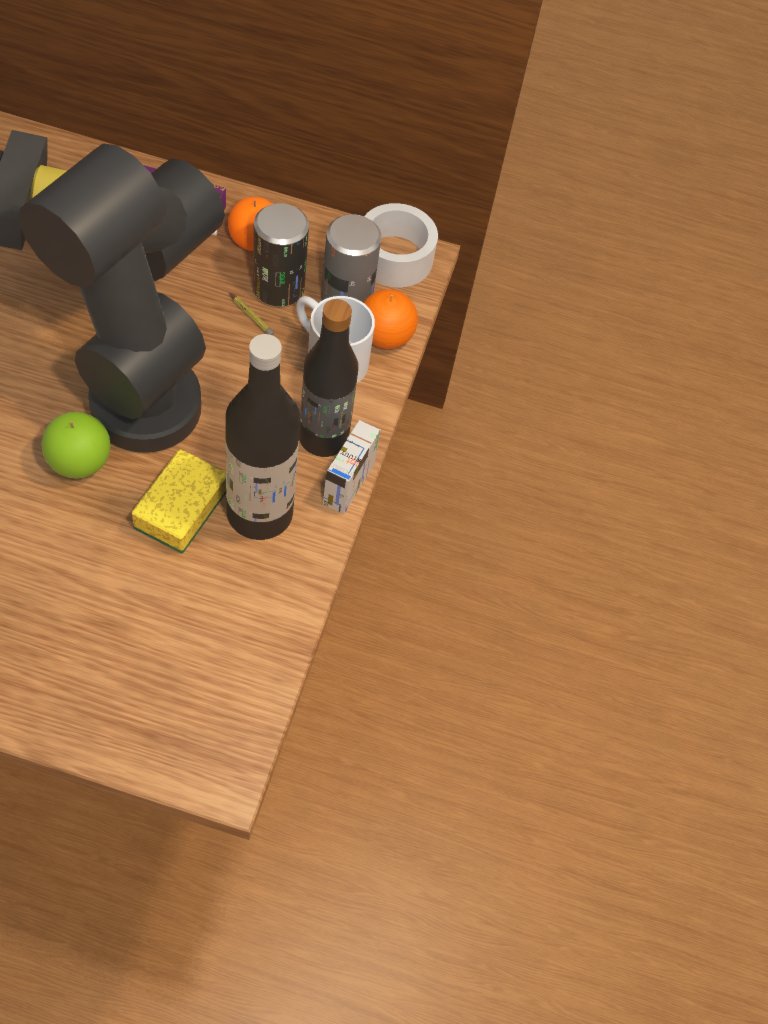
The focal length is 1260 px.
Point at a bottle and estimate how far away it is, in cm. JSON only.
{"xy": [261, 447], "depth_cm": 125.8}
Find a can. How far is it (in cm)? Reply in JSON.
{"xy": [280, 254], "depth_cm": 150.5}
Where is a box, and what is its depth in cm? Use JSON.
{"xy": [351, 466], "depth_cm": 139.5}
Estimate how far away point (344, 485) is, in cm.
139.5
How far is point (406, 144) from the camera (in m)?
1.903
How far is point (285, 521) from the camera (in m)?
1.410
